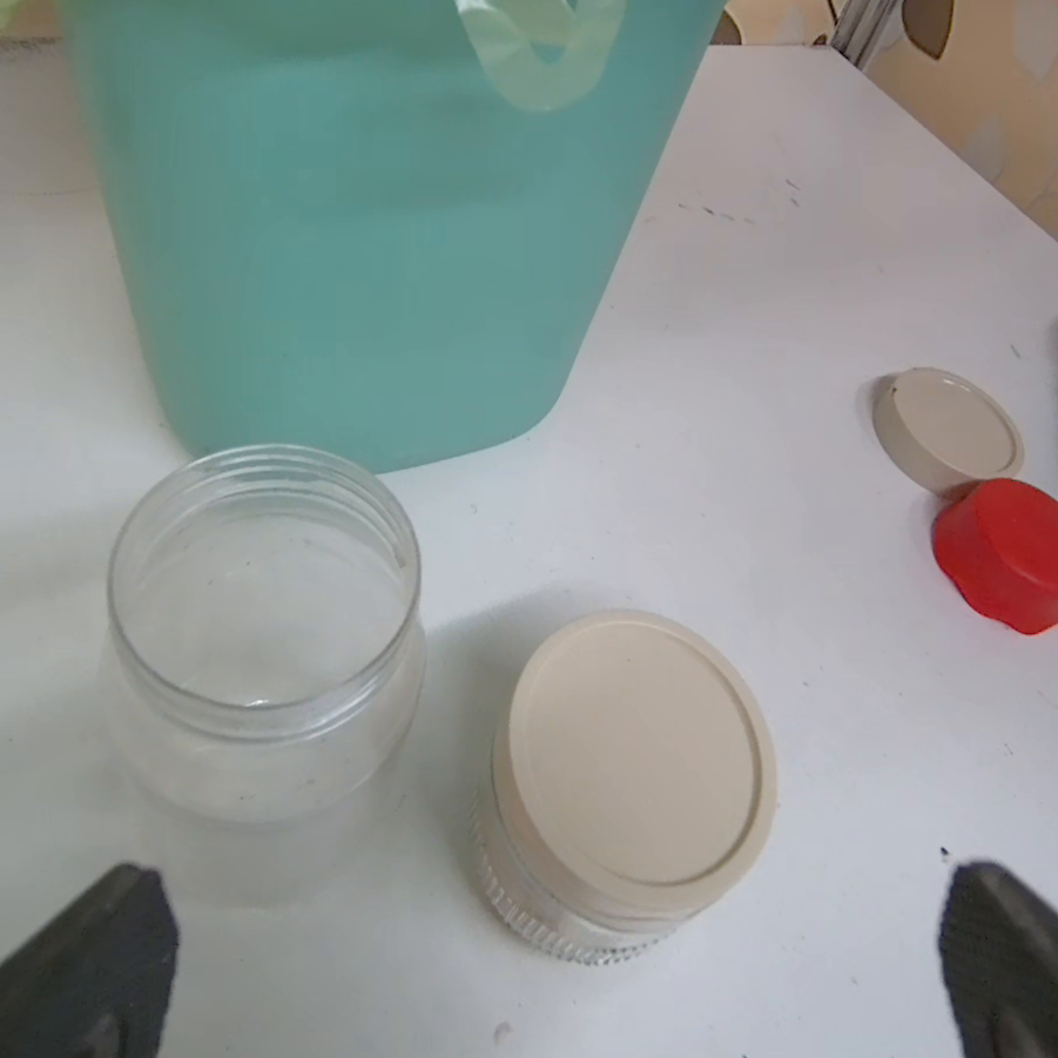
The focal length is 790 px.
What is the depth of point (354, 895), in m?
0.243
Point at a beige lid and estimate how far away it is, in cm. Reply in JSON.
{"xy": [635, 746], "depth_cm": 22.0}
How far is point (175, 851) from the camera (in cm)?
23.8
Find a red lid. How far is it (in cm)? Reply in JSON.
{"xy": [1011, 545], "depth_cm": 37.1}
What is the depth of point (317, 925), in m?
0.236
